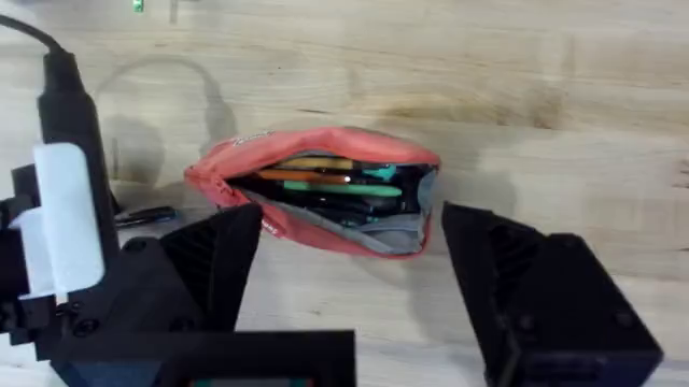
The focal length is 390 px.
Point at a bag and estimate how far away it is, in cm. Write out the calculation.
Pixel: (391, 235)
Endpoints: (195, 164), (430, 203)
Apparent size = √((430 − 195)² + (203 − 164)²) = 238 px
Actual size ≈ 20.9 cm
Distance from the camera = focal length × actual size ÷ apparent size = 390 × 20.9 ÷ 238 = 34.2 cm
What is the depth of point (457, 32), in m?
0.384
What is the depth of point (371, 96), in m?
0.396
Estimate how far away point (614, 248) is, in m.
0.384
